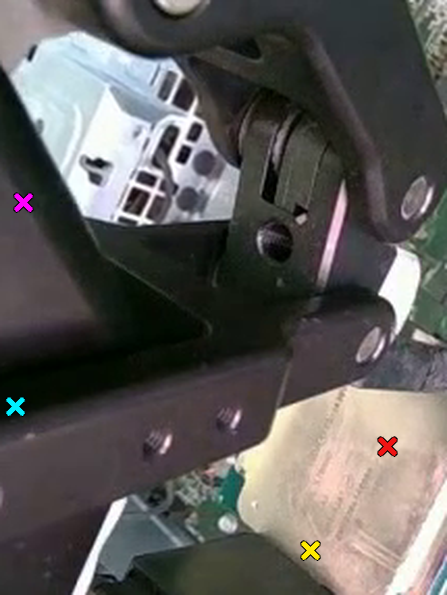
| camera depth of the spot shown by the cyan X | 7 centimeters |
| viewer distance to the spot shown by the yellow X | 15 centimeters |
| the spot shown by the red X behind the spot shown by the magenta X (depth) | 7 centimeters |
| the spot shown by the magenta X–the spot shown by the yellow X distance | 10 centimeters |
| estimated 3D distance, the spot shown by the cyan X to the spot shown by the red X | 9 centimeters |
